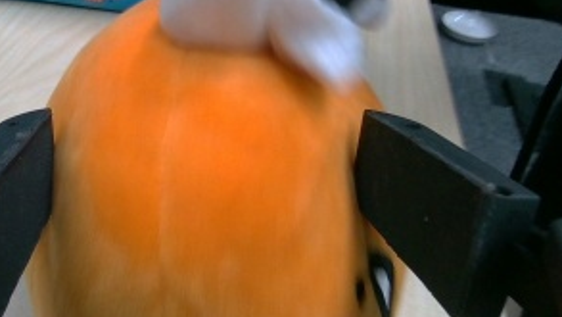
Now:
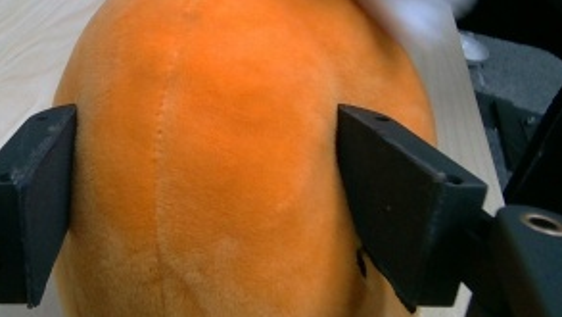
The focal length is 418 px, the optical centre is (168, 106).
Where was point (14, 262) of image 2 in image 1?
on the gripper
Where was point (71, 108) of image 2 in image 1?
on the gripper
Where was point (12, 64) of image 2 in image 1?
out of view
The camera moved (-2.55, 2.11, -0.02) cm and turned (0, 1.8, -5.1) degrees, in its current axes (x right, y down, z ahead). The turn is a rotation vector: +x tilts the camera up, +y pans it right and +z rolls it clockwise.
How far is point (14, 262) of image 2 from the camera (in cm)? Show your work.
In image 1: it moves with the camera, so can't triangulate
Estimated depth ≈ 6.7 cm
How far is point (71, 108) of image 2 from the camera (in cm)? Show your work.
In image 1: it moves with the camera, so can't triangulate
Estimated depth ≈ 9.1 cm
